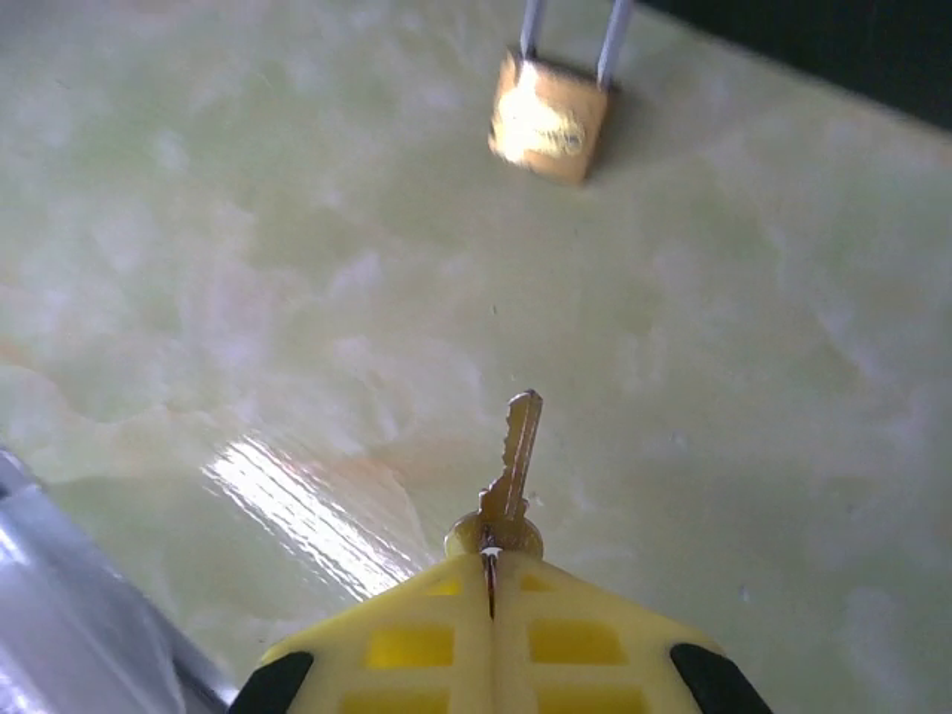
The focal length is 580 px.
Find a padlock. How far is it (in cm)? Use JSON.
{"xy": [551, 107], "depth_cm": 14.3}
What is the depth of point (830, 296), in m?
0.144
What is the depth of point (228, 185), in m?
0.182
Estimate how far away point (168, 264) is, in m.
0.182
